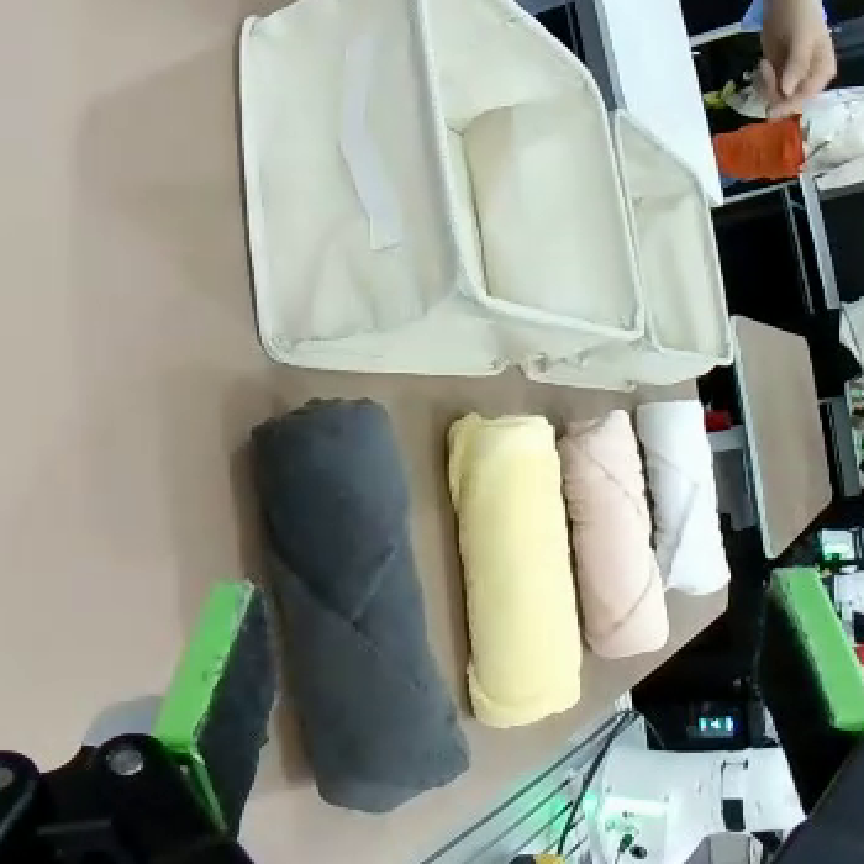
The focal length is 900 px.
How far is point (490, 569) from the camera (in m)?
0.586
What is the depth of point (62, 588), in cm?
33.7
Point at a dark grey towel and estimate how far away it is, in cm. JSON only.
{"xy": [376, 712], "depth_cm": 40.8}
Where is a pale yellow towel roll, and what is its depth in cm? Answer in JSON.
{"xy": [524, 667], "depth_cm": 56.8}
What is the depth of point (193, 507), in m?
0.415
